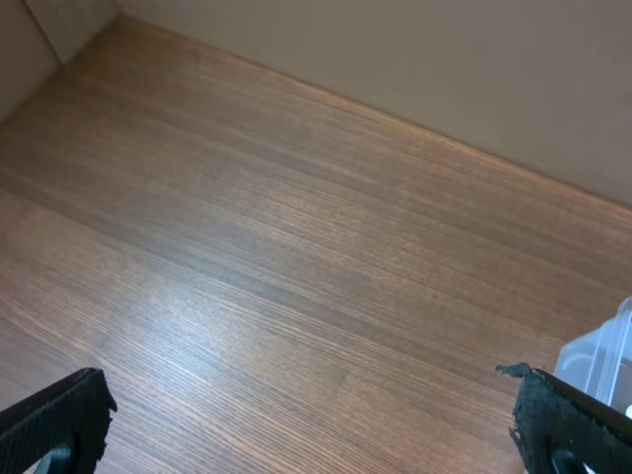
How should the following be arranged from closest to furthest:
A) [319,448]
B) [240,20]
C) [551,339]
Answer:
[319,448] → [551,339] → [240,20]

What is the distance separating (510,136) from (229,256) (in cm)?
31.1

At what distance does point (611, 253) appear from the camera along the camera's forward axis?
1.386 feet

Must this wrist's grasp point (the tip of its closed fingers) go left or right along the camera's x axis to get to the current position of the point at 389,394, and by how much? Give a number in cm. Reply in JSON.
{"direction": "right", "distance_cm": 6.3}

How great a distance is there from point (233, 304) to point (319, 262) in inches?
3.55

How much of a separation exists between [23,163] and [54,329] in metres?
0.203

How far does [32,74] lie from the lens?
500 mm

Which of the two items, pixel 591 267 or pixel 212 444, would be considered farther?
pixel 591 267

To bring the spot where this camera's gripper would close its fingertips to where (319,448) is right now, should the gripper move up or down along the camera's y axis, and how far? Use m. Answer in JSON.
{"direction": "down", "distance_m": 0.137}

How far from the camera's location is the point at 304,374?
0.370 metres

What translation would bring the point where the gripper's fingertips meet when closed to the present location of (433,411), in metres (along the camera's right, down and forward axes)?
(0.100, 0.112, 0.262)

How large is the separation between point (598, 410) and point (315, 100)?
18.88 inches

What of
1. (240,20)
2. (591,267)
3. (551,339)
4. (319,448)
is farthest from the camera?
(240,20)

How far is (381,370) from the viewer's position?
372mm

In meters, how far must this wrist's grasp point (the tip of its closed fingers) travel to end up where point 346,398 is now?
0.286

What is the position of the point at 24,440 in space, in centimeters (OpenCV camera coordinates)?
(-4.7, 3.3, 6.8)

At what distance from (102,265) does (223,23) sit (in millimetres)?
306

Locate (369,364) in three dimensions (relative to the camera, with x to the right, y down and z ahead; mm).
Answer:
(47, 111, 374)

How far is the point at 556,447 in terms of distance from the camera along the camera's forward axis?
0.081 meters

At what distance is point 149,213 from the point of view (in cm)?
43.9

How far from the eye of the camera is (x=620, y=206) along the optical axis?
1.467 ft

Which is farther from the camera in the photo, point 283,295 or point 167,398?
point 283,295

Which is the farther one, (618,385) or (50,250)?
(50,250)

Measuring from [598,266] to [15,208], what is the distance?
594mm

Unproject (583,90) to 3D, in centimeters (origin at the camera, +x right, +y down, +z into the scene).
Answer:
(23.0, -12.6, 36.4)

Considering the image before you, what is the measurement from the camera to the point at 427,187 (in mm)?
456

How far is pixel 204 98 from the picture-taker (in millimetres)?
511
